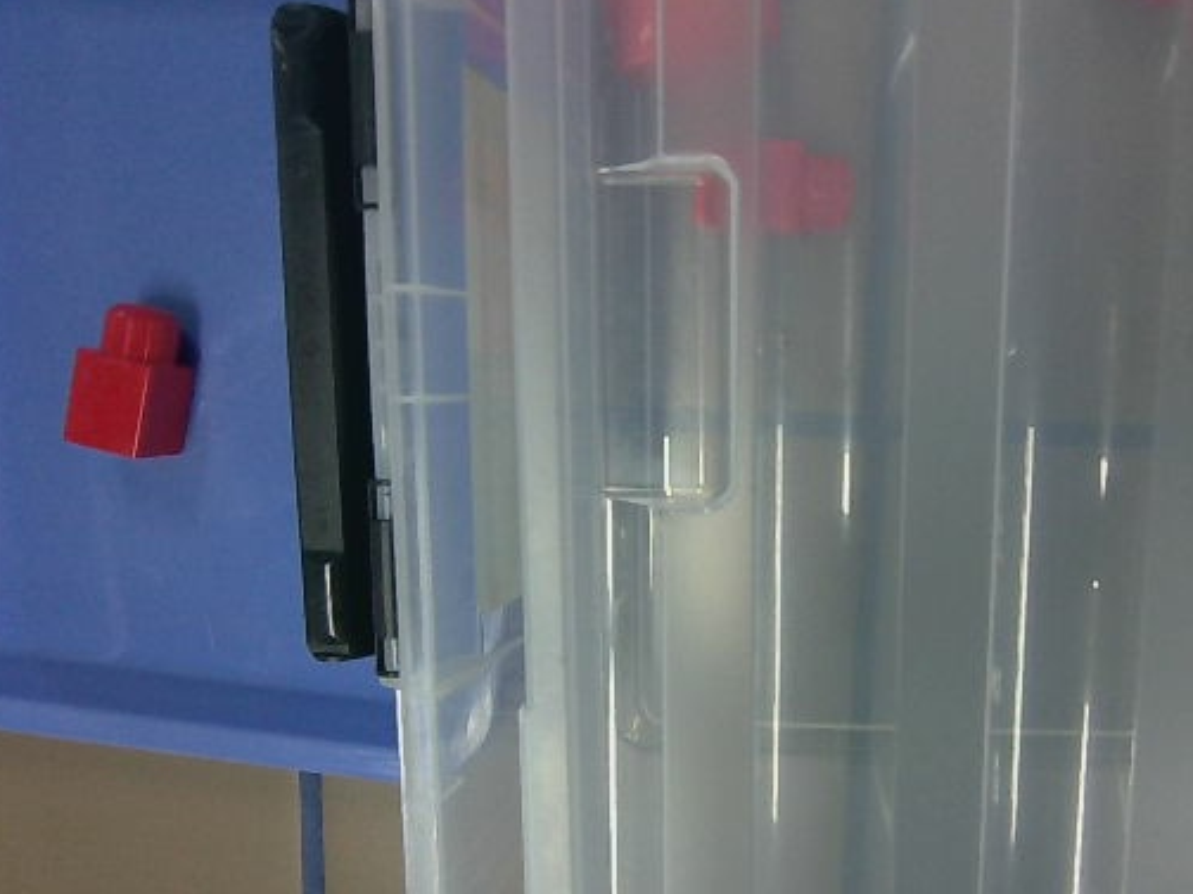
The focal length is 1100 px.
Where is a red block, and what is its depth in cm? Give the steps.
Position in the image: (134, 390)
Edge pixels: (121, 453), (145, 308)
Apparent size = sqrt((145 - 121)^2 + (453 - 308)^2) = 147 px
True size ≈ 5.8 cm
Distance = focal length * true size / apparent size = 1100 * 5.8 / 147 = 43.4 cm
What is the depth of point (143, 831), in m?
0.49
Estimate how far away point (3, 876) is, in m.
0.50
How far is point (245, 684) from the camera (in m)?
0.48
